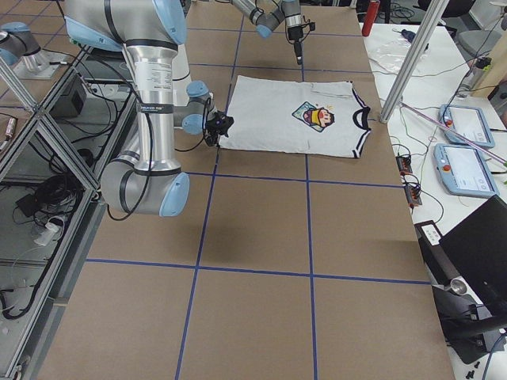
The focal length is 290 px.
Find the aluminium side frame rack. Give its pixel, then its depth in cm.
(58, 149), 172.9 cm
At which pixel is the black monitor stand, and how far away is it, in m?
(472, 328), 0.876 m
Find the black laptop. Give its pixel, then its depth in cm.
(475, 248), 87.7 cm
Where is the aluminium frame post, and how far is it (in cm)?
(433, 13), 101.6 cm
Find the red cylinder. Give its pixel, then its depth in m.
(372, 12), 1.977 m
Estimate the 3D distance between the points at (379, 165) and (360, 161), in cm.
8.2
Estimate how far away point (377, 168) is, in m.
1.28
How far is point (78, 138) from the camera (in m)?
2.36
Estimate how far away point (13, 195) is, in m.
2.06
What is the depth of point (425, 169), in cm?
140.4
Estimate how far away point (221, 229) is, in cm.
110.5
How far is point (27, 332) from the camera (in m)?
1.57
